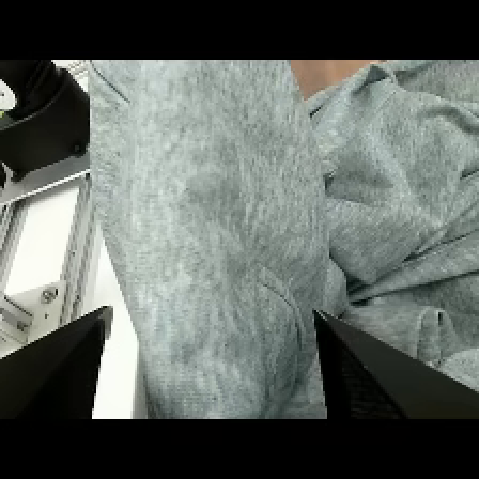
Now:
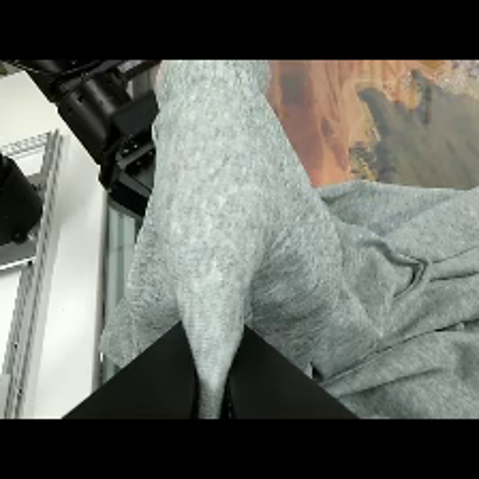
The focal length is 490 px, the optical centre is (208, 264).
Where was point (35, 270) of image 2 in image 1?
[92, 182]
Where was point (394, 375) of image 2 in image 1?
[463, 268]
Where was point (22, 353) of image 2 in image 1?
[79, 262]
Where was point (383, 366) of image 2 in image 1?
[451, 258]
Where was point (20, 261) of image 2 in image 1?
[79, 174]
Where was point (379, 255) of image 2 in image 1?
[449, 125]
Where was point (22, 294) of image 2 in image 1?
[79, 206]
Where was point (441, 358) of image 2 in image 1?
out of view
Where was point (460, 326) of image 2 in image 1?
out of view
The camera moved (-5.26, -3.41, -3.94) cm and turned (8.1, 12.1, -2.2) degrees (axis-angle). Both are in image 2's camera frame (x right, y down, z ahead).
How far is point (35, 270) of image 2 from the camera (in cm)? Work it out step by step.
Match in image 1: (92, 182)
Lens distortion: small
With the camera's turn undone = (92, 182) rotated by (-8.1, -12.1, 2.2) degrees = (-20, 242)
Disparity in x = -20 − 35 = -55 px
Pixels from centre = -20 − 208 = -228 px
Depth = (focal length × move right − pixels from centre × move ahead) / disparity = (490 × (-5.26) − (-228) × (-3.94)) / (-55) = (-2577.4 − 898.32) / (-55) = -3475.72 / (-55) = 63.2 cm
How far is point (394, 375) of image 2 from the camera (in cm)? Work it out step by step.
Match in image 1: (463, 268)
Lens distortion: small
With the camera's turn undone = (463, 268) rotated by (-8.1, -12.1, 2.2) degrees = (343, 342)
Disparity in x = 343 − 394 = -51 px
Pixels from centre = 343 − 208 = 135 px
Depth = (focal length × move right − pixels from centre × move ahead) / disparity = (490 × (-5.26) − 135 × (-3.94)) / (-51) = (-2577.4 − (-531.9)) / (-51) = -2045.5 / (-51) = 40.1 cm
